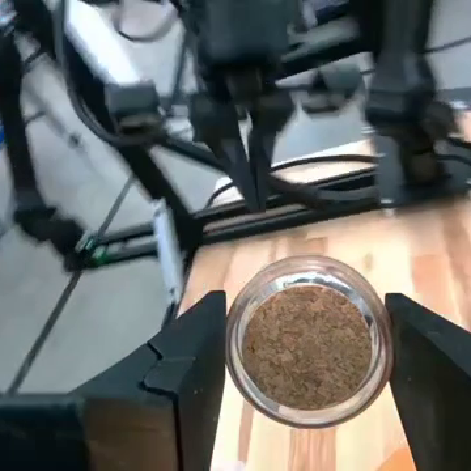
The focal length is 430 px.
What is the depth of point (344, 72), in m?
0.311
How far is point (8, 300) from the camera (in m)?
2.536
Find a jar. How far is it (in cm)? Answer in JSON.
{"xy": [310, 270], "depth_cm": 9.7}
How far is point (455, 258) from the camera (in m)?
0.488
